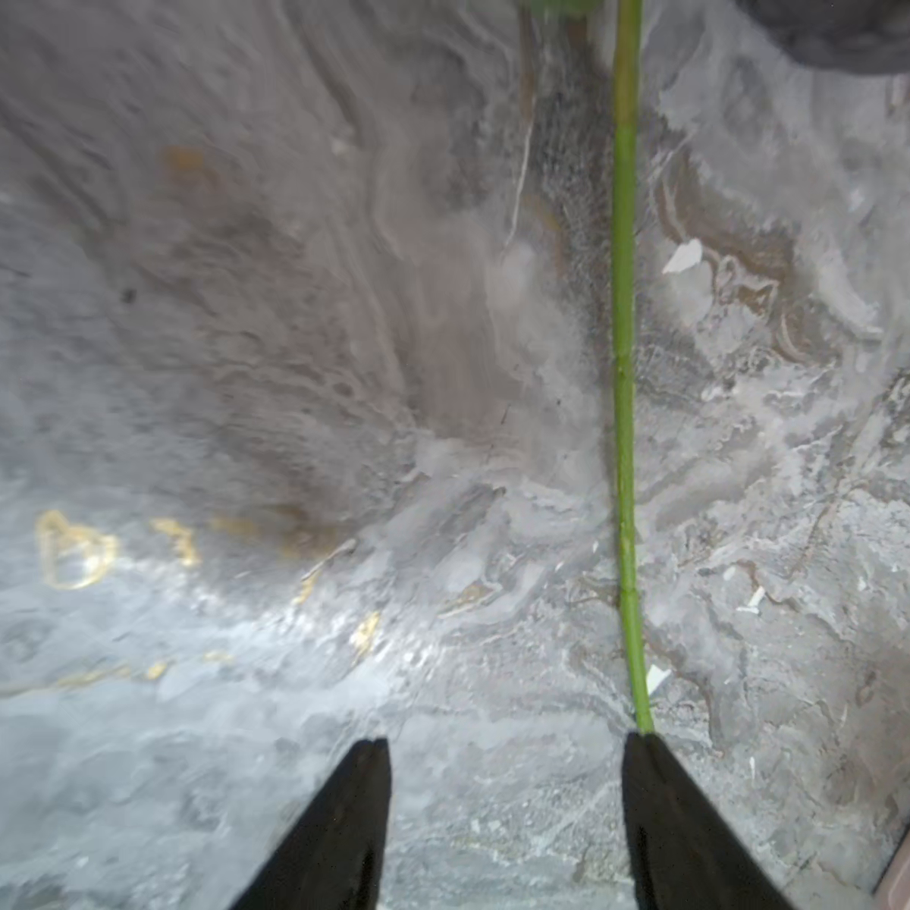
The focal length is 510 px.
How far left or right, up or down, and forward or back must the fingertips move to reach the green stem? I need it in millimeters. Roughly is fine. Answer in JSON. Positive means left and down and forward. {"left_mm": -27, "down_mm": -118, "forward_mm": 82}
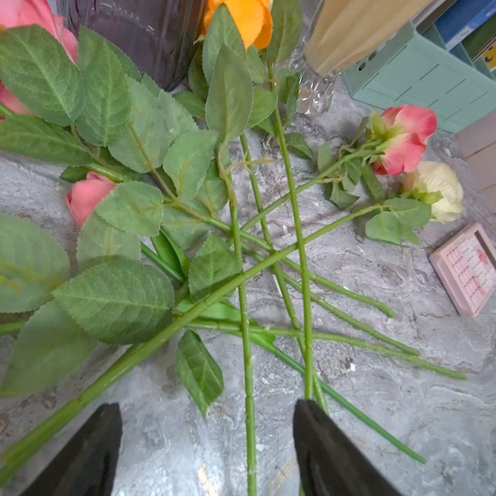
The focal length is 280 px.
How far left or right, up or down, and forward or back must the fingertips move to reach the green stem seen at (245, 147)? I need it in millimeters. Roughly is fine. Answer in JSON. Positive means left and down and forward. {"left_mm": -34, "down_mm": -56, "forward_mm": 197}
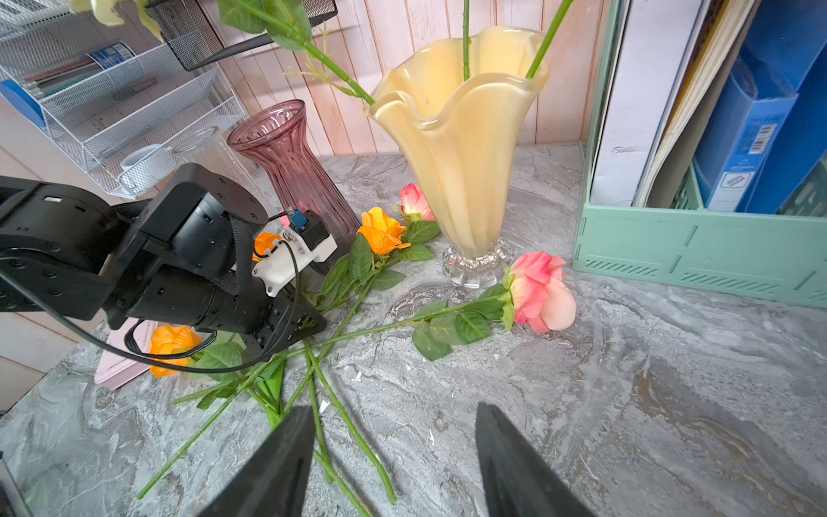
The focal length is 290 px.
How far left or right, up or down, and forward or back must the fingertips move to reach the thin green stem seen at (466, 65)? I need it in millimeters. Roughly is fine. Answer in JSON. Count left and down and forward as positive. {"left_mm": -65, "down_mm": -116, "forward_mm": 264}
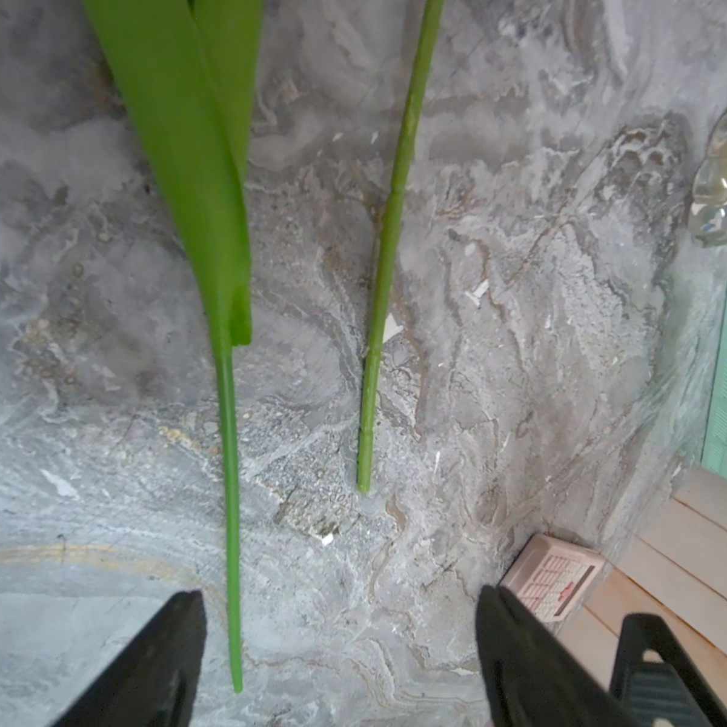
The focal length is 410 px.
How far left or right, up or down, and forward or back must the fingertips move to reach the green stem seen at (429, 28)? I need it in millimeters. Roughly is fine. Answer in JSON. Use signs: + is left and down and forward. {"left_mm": -24, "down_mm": -116, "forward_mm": 77}
